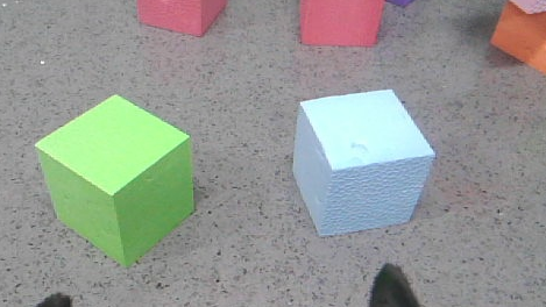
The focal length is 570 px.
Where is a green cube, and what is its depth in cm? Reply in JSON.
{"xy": [117, 168], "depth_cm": 29.7}
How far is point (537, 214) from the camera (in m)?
0.36
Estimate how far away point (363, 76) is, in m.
0.46
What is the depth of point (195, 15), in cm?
48.2
